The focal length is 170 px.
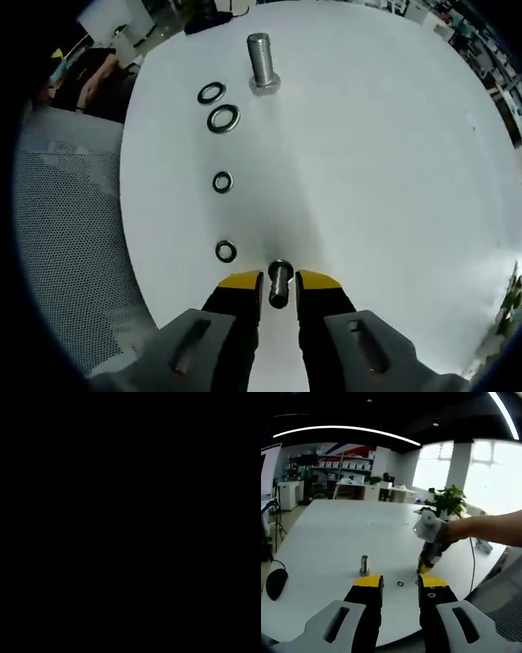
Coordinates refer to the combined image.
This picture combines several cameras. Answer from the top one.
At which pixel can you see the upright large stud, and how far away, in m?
(260, 59), 0.117 m

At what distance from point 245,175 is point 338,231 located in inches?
3.59

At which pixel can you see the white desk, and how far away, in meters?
[391, 164], 0.135 meters

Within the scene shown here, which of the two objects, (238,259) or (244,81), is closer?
(238,259)

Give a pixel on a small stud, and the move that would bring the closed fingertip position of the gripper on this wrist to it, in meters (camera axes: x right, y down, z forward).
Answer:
(279, 283), offset (-0.007, 0.003, -0.024)

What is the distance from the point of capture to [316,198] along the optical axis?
0.450 feet

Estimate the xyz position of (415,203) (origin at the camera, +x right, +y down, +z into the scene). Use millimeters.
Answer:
(140, 8, 126)

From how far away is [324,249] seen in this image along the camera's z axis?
0.425 ft

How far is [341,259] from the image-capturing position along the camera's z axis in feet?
0.415

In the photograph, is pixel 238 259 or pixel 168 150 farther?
pixel 168 150

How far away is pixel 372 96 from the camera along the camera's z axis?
0.490ft

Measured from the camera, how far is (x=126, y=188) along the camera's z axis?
0.161m

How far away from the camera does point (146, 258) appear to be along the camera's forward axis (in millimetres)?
143

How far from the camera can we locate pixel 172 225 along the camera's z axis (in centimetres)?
14.6

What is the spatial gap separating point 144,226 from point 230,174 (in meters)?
0.117

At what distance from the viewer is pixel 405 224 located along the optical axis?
4.90 inches

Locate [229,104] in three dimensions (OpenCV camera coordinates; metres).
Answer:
(-0.047, -0.097, 0.162)

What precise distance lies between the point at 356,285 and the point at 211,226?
0.137 metres

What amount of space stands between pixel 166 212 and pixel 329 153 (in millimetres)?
165
